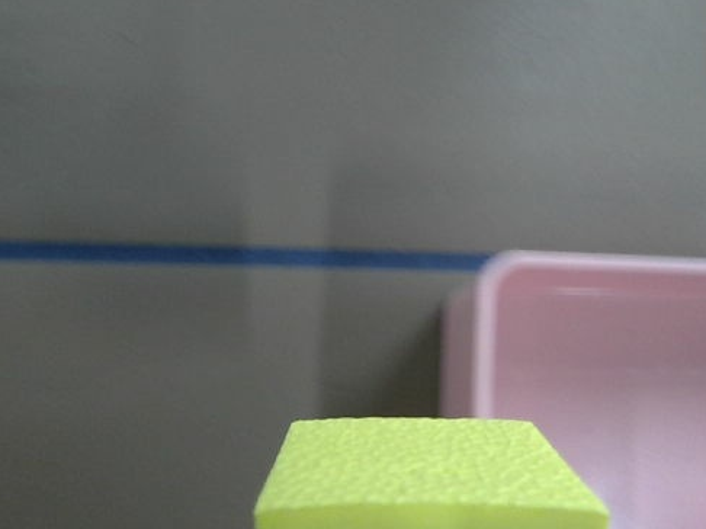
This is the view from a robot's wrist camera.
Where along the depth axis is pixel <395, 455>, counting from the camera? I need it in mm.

128mm

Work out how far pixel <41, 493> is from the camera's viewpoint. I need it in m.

0.336m

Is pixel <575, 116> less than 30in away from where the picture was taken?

yes

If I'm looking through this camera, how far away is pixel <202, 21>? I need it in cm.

36.0cm

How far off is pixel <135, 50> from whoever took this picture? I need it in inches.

14.0in

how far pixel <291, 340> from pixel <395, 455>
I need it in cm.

22.6cm

